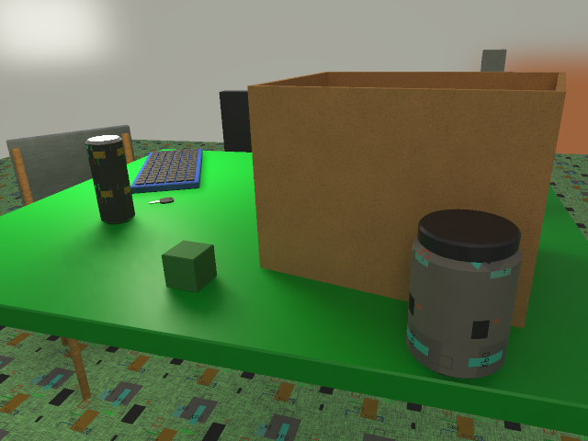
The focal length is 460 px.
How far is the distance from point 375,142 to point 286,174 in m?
0.111

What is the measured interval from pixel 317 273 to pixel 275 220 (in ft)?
0.261

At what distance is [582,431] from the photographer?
0.355m

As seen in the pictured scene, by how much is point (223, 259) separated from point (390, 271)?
22.5 cm

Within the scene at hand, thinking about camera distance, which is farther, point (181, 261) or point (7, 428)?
point (7, 428)

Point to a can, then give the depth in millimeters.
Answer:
[110, 178], 701 millimeters

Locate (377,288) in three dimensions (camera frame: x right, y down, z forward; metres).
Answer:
(0.091, 0.074, 0.503)

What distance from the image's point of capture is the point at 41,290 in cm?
54.0

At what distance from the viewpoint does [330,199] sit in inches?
19.45

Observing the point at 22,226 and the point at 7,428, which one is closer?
the point at 22,226

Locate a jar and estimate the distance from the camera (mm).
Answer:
(462, 291), 344 mm

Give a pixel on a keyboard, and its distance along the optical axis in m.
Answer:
[169,171], 0.958 m

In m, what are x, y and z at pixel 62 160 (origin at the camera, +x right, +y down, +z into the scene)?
(-0.856, -0.222, 1.692)

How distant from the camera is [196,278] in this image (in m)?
0.515

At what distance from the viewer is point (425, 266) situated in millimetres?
358

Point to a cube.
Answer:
(189, 265)

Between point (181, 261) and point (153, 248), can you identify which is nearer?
point (181, 261)

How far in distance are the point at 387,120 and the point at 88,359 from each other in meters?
1.752

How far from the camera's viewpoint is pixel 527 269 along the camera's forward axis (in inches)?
16.49

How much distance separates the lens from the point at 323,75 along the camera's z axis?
638 mm

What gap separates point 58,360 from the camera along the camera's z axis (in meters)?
1.799
